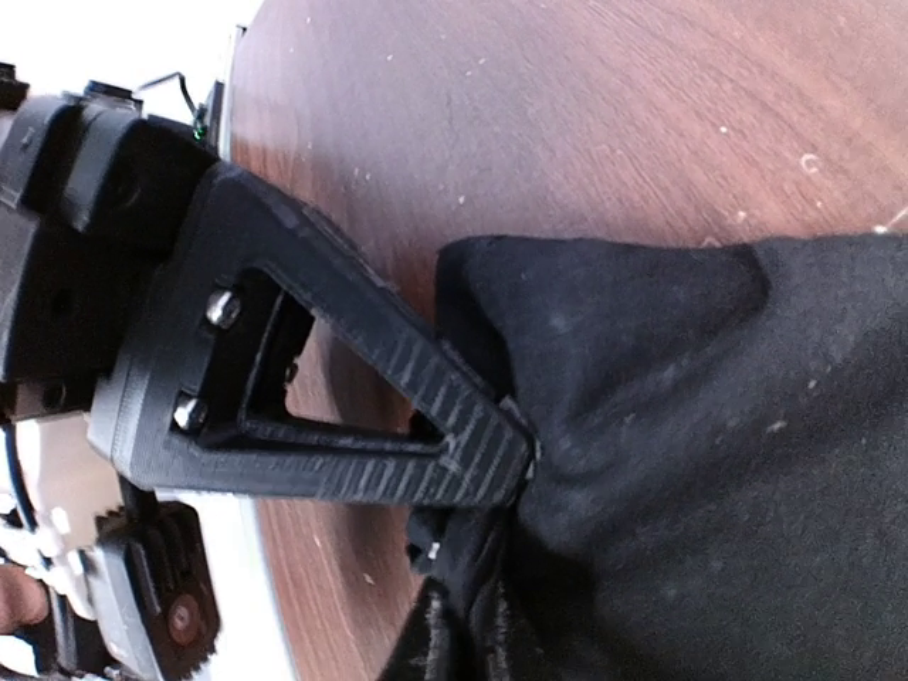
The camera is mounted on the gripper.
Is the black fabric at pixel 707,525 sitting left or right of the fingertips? That's right.
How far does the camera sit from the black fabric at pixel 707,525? About 6.4 cm from the camera.
